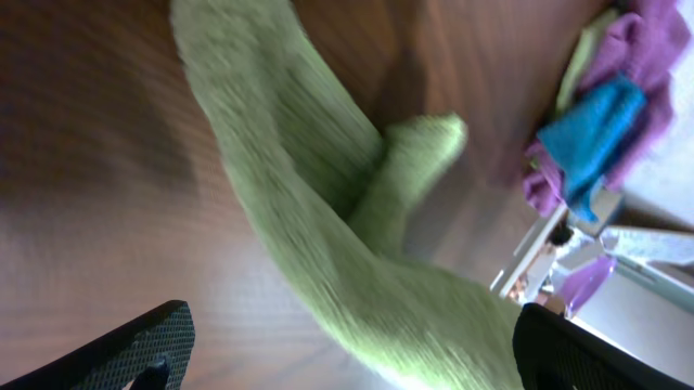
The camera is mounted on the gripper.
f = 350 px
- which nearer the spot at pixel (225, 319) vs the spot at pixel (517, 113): The spot at pixel (225, 319).
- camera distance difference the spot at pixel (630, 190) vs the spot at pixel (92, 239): 0.990m.
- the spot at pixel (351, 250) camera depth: 0.127m.
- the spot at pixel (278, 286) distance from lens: 0.200m.
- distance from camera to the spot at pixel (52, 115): 0.086m.
